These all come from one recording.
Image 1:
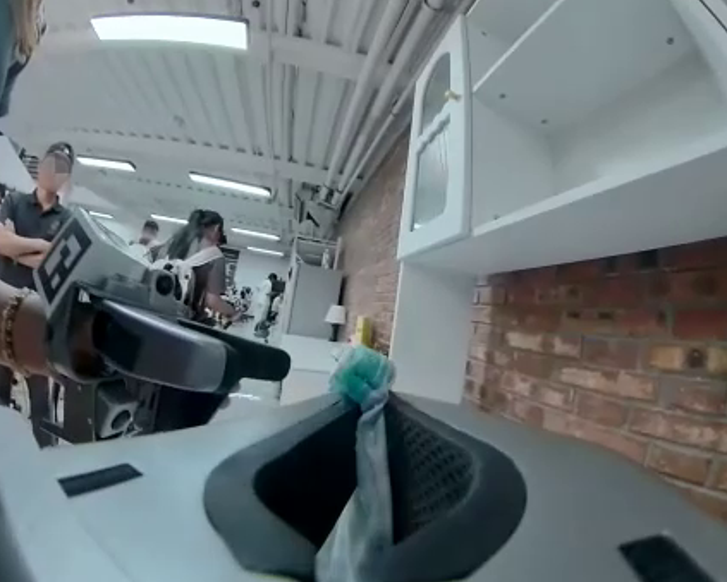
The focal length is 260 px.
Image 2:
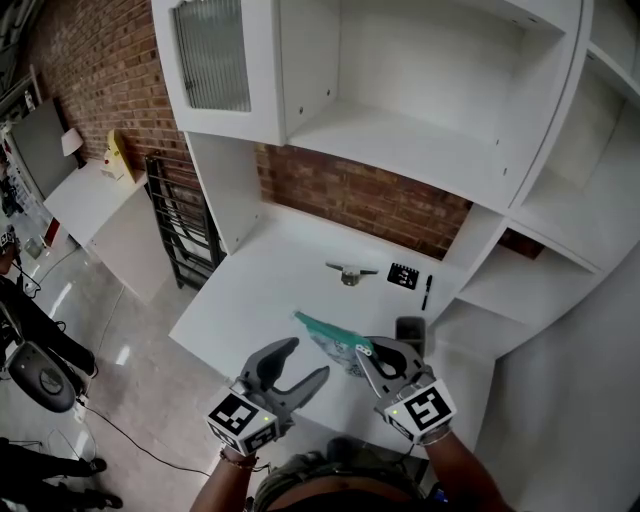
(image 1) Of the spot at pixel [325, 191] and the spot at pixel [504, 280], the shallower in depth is the spot at pixel [504, 280].
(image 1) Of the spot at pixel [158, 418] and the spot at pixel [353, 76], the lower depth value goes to the spot at pixel [158, 418].
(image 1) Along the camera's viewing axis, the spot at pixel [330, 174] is 2.7 m out.
